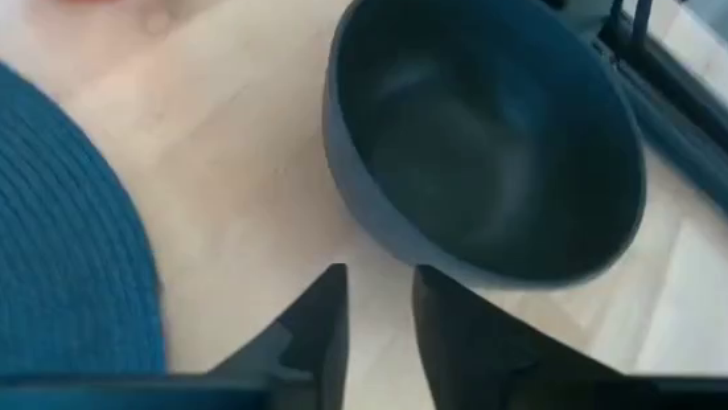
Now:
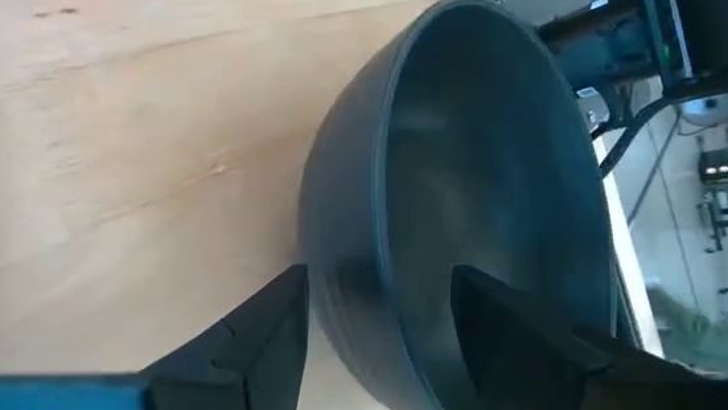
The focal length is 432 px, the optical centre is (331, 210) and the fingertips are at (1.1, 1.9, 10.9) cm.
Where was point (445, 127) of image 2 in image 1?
[434, 71]
